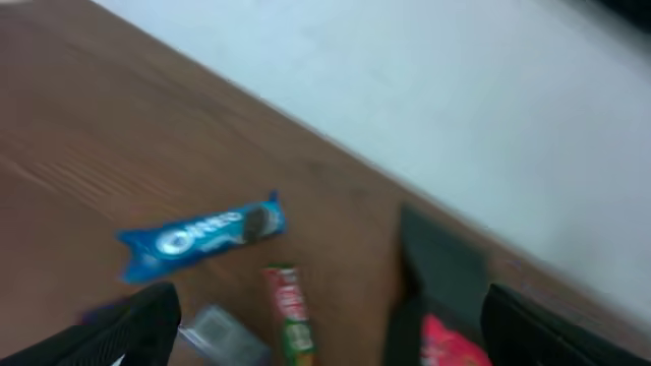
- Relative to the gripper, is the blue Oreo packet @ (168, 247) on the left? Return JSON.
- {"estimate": true}
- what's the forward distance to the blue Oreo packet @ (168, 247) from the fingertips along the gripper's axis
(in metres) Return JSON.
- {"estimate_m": 0.191}
